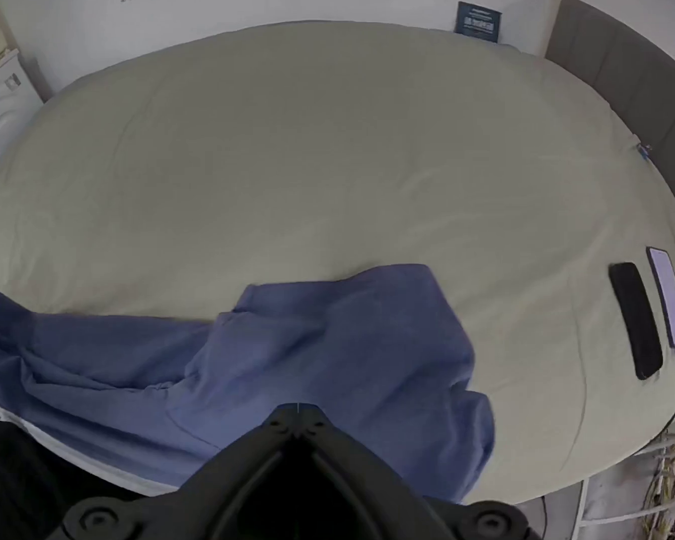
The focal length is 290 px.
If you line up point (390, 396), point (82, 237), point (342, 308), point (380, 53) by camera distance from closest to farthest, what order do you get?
point (390, 396)
point (342, 308)
point (82, 237)
point (380, 53)

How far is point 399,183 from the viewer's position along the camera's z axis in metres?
0.31

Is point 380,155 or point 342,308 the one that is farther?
point 380,155

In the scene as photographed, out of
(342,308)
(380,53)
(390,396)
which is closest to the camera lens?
(390,396)

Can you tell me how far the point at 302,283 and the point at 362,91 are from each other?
35.5 centimetres

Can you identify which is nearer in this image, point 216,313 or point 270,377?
point 270,377

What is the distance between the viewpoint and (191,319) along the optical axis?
0.752 feet

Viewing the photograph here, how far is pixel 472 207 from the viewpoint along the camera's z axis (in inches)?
11.56

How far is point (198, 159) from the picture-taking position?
328 millimetres

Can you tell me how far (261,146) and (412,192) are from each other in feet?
0.64

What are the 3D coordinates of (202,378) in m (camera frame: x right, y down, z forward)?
(-0.103, 0.084, 0.194)

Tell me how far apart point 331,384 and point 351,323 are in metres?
0.05

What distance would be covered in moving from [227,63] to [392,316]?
25.44 inches

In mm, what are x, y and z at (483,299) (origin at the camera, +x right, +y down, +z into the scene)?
(135, 25, 243)

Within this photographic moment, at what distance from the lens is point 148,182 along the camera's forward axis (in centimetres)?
31.1

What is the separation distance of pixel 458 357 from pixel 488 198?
7.64 inches

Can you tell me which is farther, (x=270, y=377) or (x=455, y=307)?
(x=455, y=307)

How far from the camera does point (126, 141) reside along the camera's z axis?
1.194 feet

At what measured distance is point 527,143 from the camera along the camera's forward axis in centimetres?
36.2

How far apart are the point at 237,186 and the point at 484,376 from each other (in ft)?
1.03

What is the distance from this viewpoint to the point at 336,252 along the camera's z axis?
0.26 metres

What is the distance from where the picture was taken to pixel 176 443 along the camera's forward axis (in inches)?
6.82

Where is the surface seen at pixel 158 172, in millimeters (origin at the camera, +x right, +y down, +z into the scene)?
(-236, -135, 319)
